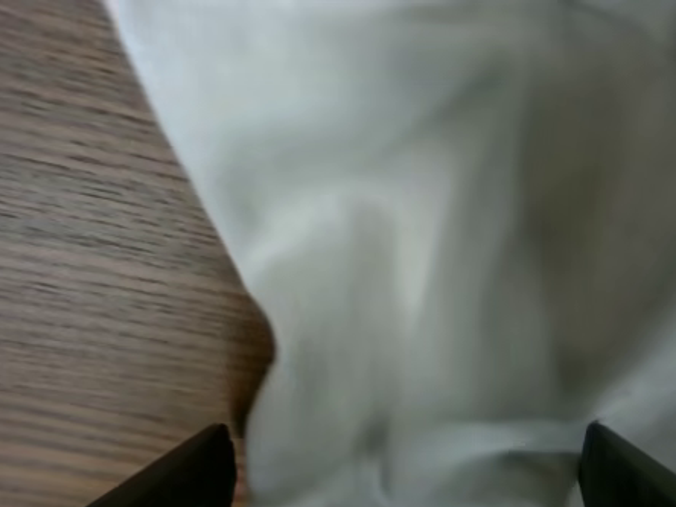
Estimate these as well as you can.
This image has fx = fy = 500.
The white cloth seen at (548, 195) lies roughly 54mm from the fingertips.
